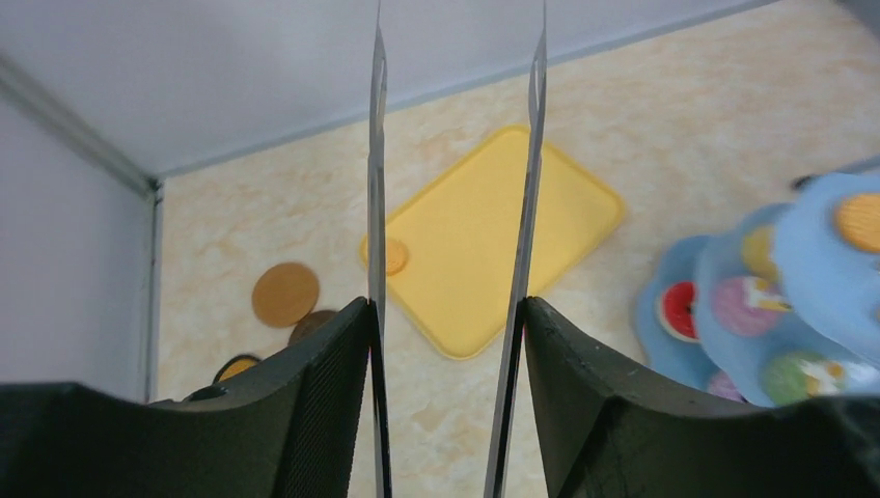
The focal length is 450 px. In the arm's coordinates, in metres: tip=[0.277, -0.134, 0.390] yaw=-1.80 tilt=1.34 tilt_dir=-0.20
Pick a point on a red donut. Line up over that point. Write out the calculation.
Red donut: pixel (677, 298)
Where the gripper would land: (489, 423)
Gap right in the picture ≈ 0.213 m
Gap up in the picture ≈ 0.123 m
Picture right, in the arm's axes = (cos(yaw), sin(yaw)) = (cos(-1.80), sin(-1.80)) = (-0.227, -0.974)
Picture up, in the arm's axes = (-sin(yaw), cos(yaw)) = (0.974, -0.227)
Move = gap right × picture right + gap up × picture up = 0.213 × (-0.227, -0.974) + 0.123 × (0.974, -0.227) = (0.071, -0.235) m
New position = tip + move = (0.277, -0.134) + (0.071, -0.235) = (0.348, -0.369) m
Length of the move = √(0.071² + (-0.235)²) = 0.245 m
Lined up before the move (within 0.02 m)? 0.245 ≥ 0.02, so no
